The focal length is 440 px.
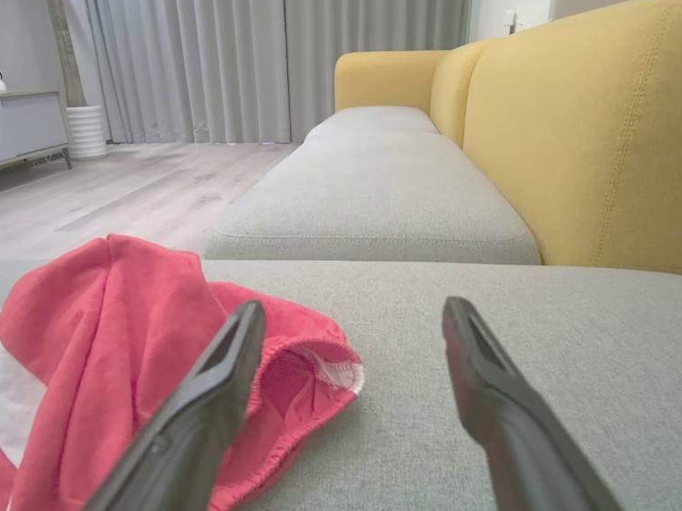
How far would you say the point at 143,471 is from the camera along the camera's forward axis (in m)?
0.07

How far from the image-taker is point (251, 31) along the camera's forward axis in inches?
140.17

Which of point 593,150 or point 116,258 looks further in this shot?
point 593,150

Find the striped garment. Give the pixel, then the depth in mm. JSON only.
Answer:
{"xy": [114, 322], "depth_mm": 224}

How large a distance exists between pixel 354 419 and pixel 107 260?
0.553 ft

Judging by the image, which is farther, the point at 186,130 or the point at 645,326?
the point at 186,130

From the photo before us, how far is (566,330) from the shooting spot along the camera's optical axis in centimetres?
34.7

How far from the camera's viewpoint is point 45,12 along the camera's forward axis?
10.246 ft

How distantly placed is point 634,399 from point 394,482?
16.9cm

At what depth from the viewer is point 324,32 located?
3.54 metres

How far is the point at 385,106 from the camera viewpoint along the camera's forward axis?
2.70 metres

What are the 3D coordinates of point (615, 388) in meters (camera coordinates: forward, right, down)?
(0.280, 0.180, 0.087)

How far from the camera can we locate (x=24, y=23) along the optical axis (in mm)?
2943

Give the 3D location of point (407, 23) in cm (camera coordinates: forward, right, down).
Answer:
(347.2, 51.2, -179.0)

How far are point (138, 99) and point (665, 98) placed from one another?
407.4 centimetres

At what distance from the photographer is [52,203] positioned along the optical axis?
2192 millimetres

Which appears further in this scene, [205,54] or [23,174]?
[205,54]

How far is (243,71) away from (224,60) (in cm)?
16.8
